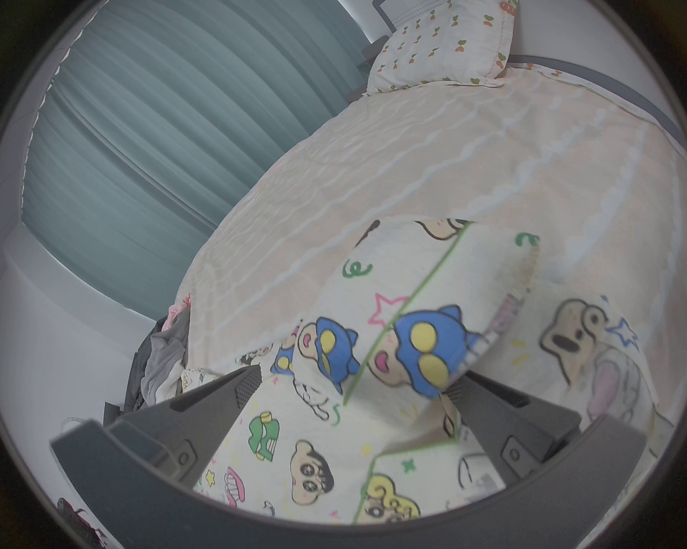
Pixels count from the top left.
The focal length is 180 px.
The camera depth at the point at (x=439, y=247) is 9 cm.
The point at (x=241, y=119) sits 85 cm from the camera.
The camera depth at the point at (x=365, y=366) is 9 cm.
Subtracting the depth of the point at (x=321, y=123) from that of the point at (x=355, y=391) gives -93 cm.
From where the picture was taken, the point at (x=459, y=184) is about 15 cm away.
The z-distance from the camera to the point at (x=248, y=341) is 22 cm.
